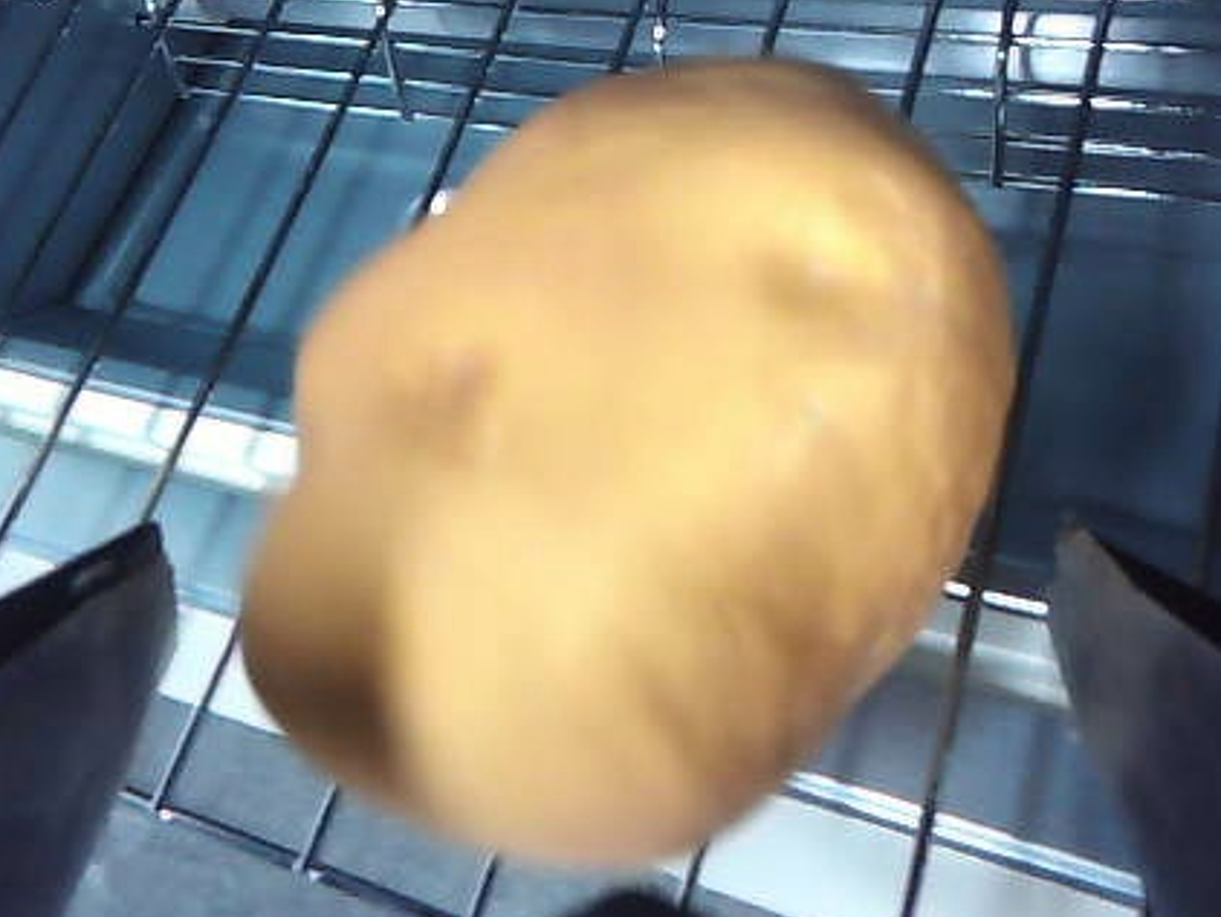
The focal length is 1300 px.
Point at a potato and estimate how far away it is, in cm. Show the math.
Pixel: (637, 458)
Edge pixels: (324, 771), (936, 160)
Size in the image = sqrt((936 - 324)^2 + (771 - 160)^2) = 865 px
Real size ≈ 7.1 cm
Distance from the camera = focal length * real size / size in the image = 1300 * 7.1 / 865 = 10.7 cm
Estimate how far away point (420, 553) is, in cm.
9.9
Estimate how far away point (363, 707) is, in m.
0.10
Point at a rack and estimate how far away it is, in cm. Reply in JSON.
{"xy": [530, 18], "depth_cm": 27.7}
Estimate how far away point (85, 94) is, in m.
0.28
